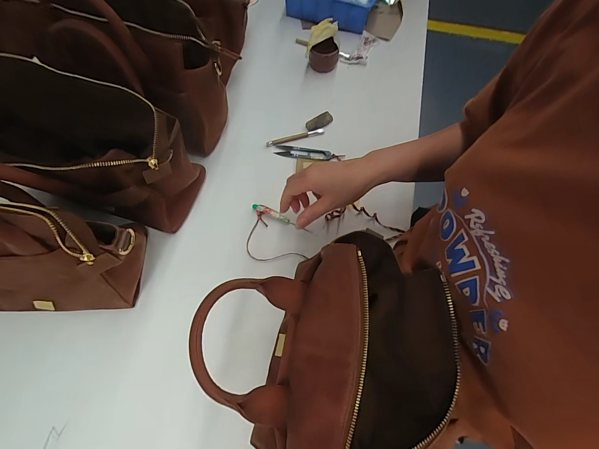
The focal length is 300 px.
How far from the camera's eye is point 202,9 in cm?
50.0

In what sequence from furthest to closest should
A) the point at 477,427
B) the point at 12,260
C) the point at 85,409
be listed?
the point at 85,409 > the point at 12,260 > the point at 477,427

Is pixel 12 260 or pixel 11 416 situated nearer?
pixel 12 260

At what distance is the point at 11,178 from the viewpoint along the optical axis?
297 mm

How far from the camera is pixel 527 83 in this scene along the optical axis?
234 millimetres

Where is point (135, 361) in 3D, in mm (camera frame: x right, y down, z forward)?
(-248, 207, 455)

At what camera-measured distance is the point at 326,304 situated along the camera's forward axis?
30.7 centimetres

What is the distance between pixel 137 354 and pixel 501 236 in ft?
1.63

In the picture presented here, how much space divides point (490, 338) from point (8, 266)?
48.5 centimetres

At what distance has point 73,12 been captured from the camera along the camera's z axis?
14.74 inches

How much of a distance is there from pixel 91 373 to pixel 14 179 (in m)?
0.30

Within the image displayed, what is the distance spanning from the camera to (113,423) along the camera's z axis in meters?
0.42

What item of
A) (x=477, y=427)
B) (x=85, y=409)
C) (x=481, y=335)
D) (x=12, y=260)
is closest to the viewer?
(x=481, y=335)

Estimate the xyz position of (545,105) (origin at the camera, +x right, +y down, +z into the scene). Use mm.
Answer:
(171, -82, 209)

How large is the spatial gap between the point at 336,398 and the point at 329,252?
134mm

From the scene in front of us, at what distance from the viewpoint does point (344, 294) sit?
29.7 cm

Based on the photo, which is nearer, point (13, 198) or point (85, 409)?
point (13, 198)

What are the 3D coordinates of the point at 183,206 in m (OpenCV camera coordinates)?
(-0.187, -0.030, 0.483)

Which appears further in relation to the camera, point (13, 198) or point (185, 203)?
point (185, 203)

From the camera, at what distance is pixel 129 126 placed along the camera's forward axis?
1.312 ft

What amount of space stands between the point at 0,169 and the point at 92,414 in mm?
352

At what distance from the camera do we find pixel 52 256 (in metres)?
0.34

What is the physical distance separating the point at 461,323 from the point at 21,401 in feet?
1.99
